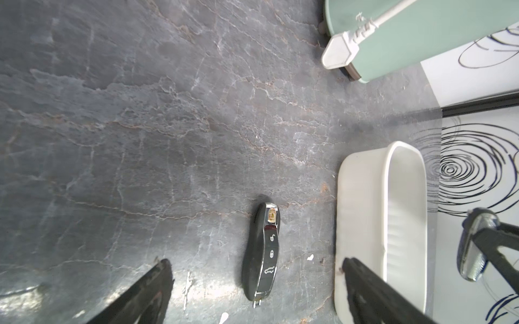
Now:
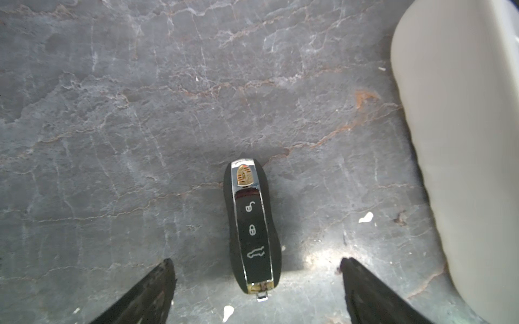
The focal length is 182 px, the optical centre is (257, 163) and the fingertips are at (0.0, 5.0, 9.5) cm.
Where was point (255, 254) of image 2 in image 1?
[268, 271]
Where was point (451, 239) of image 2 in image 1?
[340, 276]
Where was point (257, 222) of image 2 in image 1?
[275, 249]
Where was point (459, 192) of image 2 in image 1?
[352, 252]
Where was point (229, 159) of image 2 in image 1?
[259, 198]
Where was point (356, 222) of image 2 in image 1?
[306, 259]
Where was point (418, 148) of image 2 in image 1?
[338, 224]
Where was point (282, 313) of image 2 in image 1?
[256, 320]
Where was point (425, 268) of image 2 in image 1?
[325, 293]
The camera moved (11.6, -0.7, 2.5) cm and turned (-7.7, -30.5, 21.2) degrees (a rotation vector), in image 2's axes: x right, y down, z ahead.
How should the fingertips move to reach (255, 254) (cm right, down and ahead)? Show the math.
In image 1: (268, 271)
Lens distortion: small
With the camera's turn undone = (268, 271) rotated by (7.7, 30.5, -21.2) degrees = (418, 230)
Shift in x = 418 - 255 = 163 px
Pixels from centre = 418 - 257 = 161 px
Depth = (focal length * move right - pixels from centre * move ahead) / shift = (182 * 11.6 - 161 * 2.5) / 163 = (2111.2 - 402.5) / 163 = 1708.7 / 163 = 10.5 cm
Right of the camera ≈ -0.1 cm
Down from the camera ≈ 4.9 cm
Offset = (right, down, depth) - fingertips = (-0.1, 4.9, 10.5) - (0.0, 5.0, 9.5) = (-0.1, -0.1, 1.0) cm
Between the fingers? maybe
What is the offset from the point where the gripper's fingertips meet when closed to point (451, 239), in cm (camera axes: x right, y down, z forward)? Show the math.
In image 1: (340, 276)
Lens distortion: small
With the camera's turn undone = (340, 276) rotated by (7.7, 30.5, -21.2) degrees = (562, 224)
Shift in x = 562 - 451 = 111 px
Pixels from centre = 562 - 257 = 305 px
Depth = (focal length * move right - pixels from centre * move ahead) / shift = (182 * 11.6 - 305 * 2.5) / 111 = (2111.2 - 762.5) / 111 = 1348.7 / 111 = 12.2 cm
Right of the camera ≈ 13.1 cm
Down from the camera ≈ 4.8 cm
Offset = (right, down, depth) - fingertips = (13.1, 4.8, 12.2) - (0.0, 5.0, 9.5) = (13.1, -0.2, 2.7) cm
Between the fingers? no
